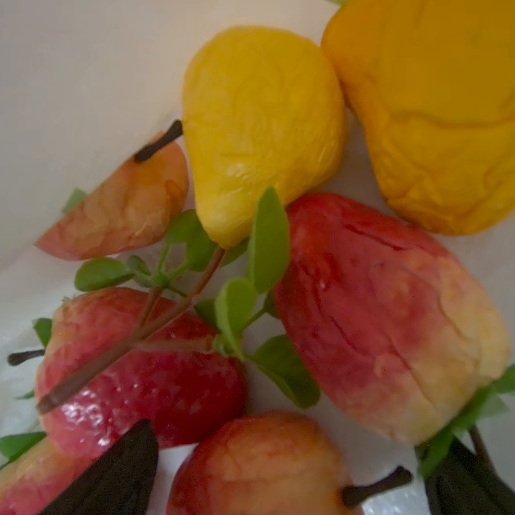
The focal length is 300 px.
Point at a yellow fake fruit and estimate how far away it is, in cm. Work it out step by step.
Location: (264, 119)
Edge pixels: (187, 144), (344, 119)
Apparent size = sqrt((344 - 187)^2 + (144 - 119)^2) = 159 px
Actual size: about 4.4 cm
Depth = focal length * actual size / apparent size = 300 * 4.4 / 159 = 8.3 cm
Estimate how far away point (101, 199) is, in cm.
11.6
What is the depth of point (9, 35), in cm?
21.7
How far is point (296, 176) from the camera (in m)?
0.083
